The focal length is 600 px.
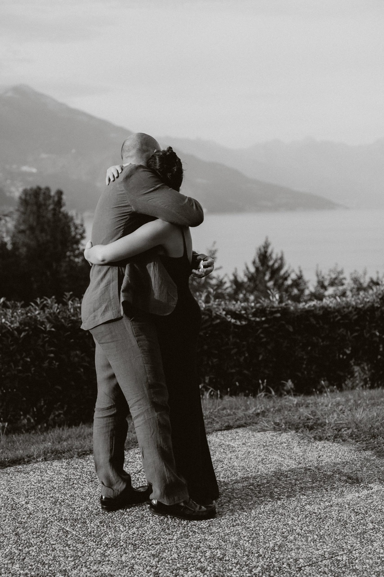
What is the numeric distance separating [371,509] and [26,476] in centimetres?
204

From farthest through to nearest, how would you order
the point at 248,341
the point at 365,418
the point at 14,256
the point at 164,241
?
the point at 14,256
the point at 248,341
the point at 365,418
the point at 164,241

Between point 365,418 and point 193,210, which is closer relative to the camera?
point 193,210

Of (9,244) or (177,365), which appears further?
(9,244)

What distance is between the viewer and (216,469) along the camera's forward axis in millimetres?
3807

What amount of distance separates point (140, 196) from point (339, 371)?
4.84 metres

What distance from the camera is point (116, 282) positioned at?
2922 millimetres

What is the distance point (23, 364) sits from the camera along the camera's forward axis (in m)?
5.27

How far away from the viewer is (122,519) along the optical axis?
301 cm

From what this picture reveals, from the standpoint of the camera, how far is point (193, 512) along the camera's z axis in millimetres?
2975

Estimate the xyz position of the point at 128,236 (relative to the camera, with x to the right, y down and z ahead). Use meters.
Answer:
(-0.30, -0.25, 2.89)

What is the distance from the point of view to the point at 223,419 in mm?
4965

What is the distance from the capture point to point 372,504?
3145 millimetres

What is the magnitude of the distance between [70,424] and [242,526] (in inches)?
115

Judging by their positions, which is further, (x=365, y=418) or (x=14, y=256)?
(x=14, y=256)

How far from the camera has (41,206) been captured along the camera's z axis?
2969cm

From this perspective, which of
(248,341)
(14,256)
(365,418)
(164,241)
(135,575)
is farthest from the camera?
(14,256)

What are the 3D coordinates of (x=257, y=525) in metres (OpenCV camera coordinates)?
(0.32, 1.15, 2.91)

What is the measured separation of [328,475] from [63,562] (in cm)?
171

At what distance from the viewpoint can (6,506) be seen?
321 cm

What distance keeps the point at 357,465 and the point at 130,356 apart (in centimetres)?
180

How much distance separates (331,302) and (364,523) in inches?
171

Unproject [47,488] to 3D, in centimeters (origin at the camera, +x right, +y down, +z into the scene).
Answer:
(-84, 116, 347)
